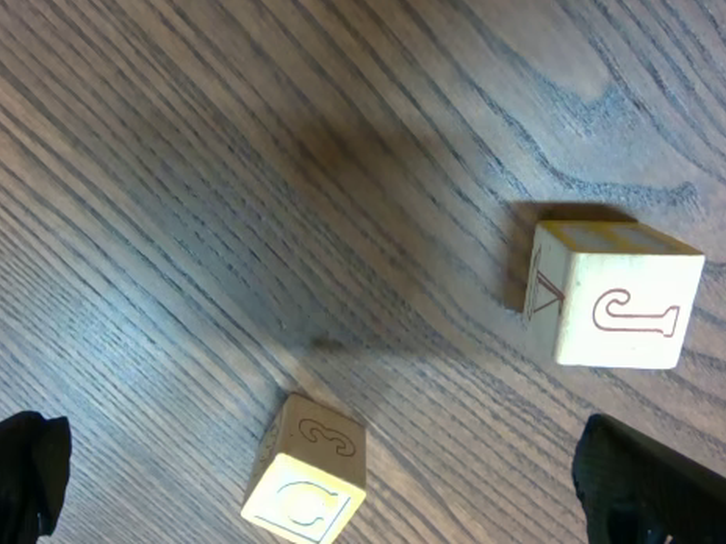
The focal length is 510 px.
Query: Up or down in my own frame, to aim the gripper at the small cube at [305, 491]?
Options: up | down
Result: down
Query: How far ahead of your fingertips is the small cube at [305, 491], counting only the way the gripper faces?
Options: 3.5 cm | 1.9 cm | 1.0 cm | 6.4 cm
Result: 3.5 cm
